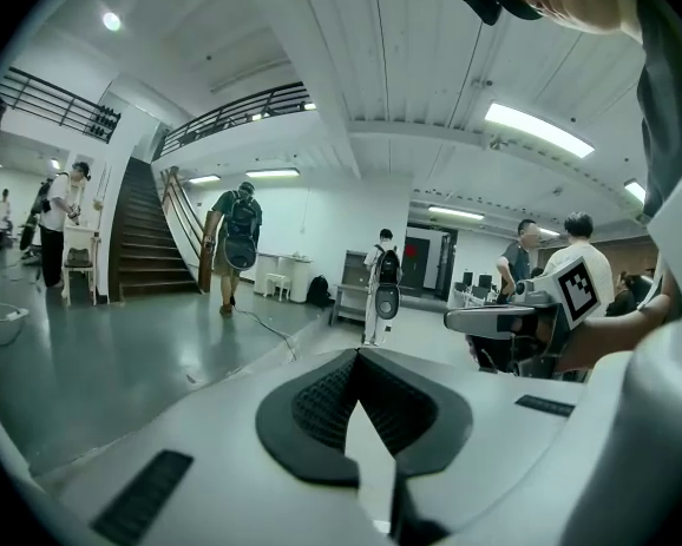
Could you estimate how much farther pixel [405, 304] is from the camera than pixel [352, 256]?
Close to 1.62 meters.
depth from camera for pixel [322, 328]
Around 2.71 meters.
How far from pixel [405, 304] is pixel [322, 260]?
My estimate is 2.79 meters.
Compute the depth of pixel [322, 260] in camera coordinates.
3.26 meters, roughly.
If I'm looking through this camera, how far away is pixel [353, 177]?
It's roughly 3.12 meters from the lens.
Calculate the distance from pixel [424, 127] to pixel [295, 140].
Just about 1.73 meters.
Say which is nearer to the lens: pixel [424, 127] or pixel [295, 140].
That would be pixel [424, 127].
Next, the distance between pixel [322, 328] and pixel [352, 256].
They're about 1.30 meters apart.
